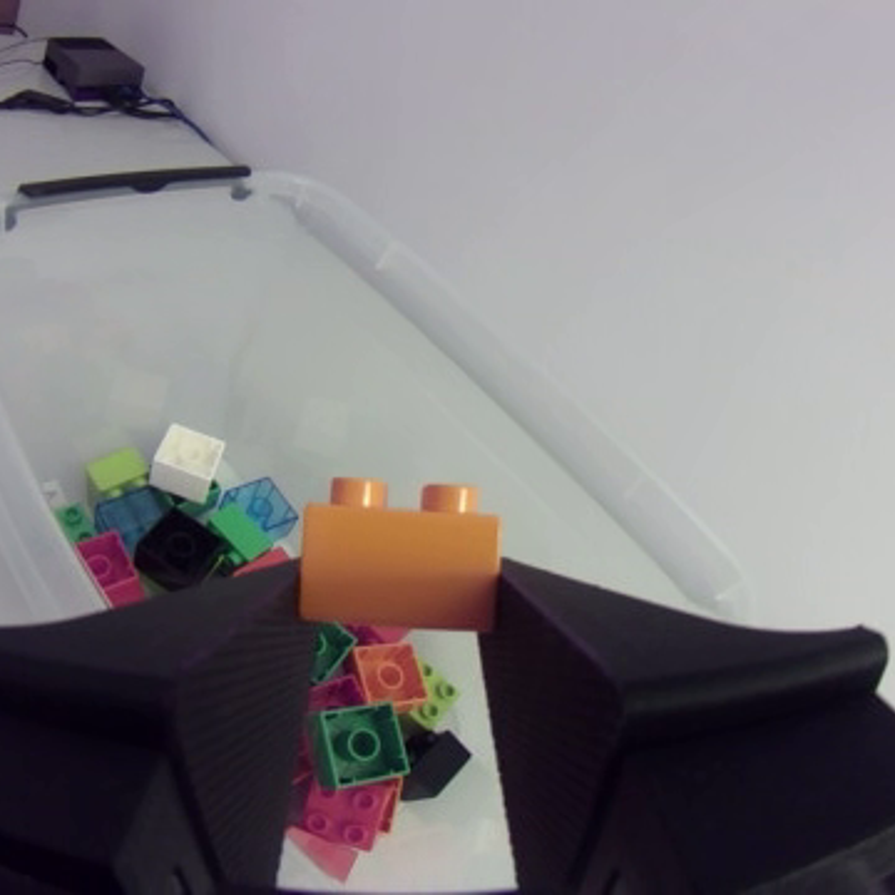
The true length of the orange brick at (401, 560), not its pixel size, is 3 centimeters.
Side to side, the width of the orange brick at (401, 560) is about 2 centimeters.
